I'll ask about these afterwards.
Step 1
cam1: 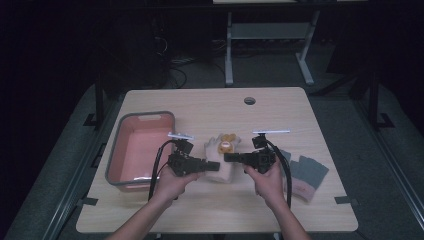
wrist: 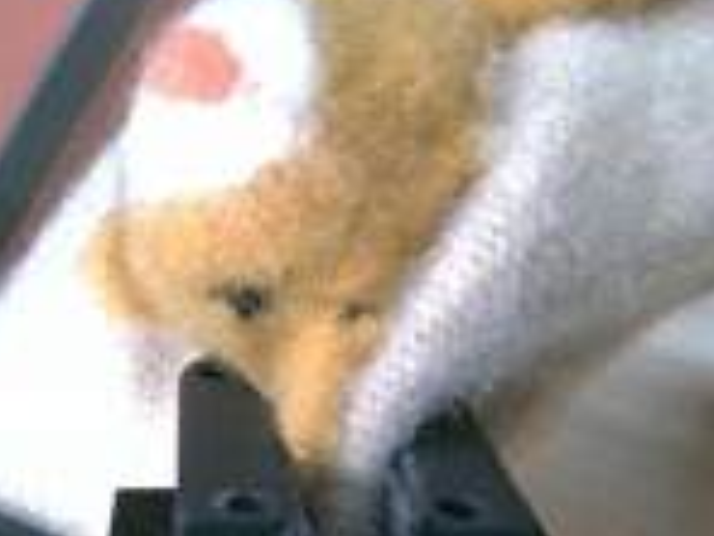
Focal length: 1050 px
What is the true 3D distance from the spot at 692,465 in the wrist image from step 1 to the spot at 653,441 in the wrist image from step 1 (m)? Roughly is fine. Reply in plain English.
Just about 0.01 meters.

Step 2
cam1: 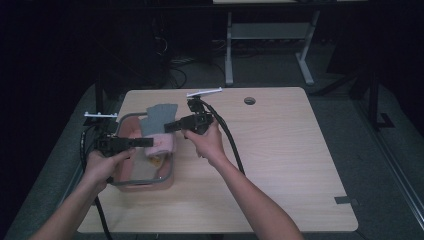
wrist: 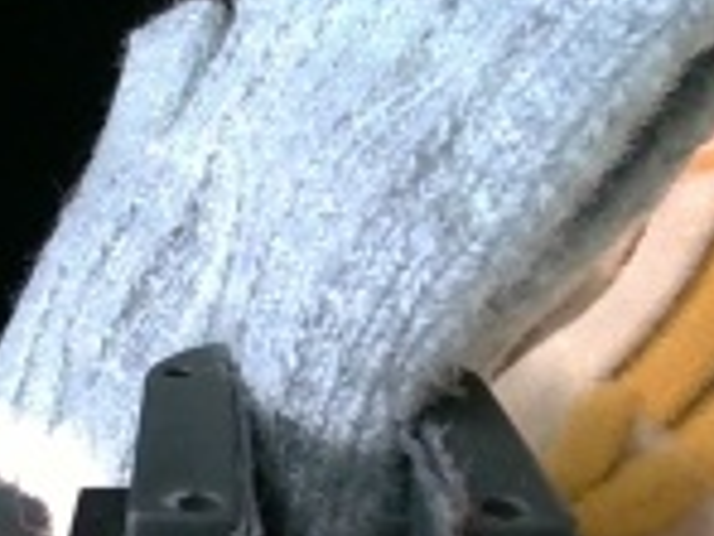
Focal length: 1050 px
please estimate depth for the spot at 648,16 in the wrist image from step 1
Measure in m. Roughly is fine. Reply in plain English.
Depth: 0.09 meters.

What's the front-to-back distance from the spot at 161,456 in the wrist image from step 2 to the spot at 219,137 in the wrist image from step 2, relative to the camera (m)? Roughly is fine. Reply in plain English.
0.04 meters farther.

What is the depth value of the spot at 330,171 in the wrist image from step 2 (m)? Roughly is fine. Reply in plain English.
The spot at 330,171 in the wrist image from step 2 sits about 0.10 meters away.

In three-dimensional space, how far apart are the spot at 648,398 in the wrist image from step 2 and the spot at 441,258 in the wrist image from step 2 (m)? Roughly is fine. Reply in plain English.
Looks like 0.18 meters.

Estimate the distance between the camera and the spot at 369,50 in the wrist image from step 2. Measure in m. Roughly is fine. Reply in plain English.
Maybe 0.10 meters.

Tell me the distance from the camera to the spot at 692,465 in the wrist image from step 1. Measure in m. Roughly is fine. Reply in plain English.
I'd say 0.21 meters.

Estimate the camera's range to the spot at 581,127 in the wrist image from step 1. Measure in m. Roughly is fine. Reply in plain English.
Maybe 0.09 meters.

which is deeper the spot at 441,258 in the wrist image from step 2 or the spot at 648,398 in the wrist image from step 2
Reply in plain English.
the spot at 648,398 in the wrist image from step 2

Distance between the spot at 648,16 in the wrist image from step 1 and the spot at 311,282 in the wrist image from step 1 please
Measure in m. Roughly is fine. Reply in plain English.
Looks like 0.04 meters.

